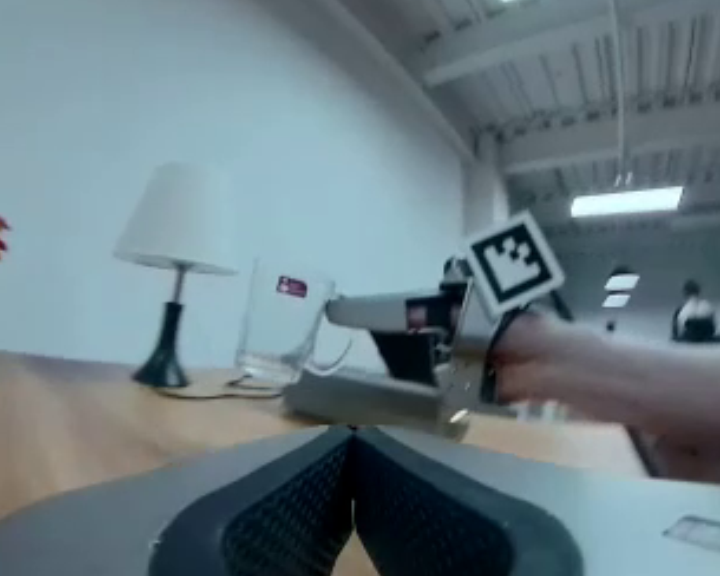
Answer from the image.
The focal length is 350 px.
depth to pixel x=492, y=216 ... 2.94 m
farther of pixel x=291, y=329 and pixel x=581, y=31 ... Pixel x=581, y=31
farther target (pixel x=24, y=275, pixel x=220, y=298) ... Pixel x=220, y=298
pixel x=577, y=293 vs pixel x=76, y=15 nearer ... Pixel x=76, y=15
Distance (pixel x=24, y=275, pixel x=492, y=216) ... 3.06 m
Euclidean distance pixel x=220, y=298 to pixel x=76, y=15 ... 1.11 m
distance between pixel x=577, y=293 and pixel x=581, y=31 ... 3.23 m
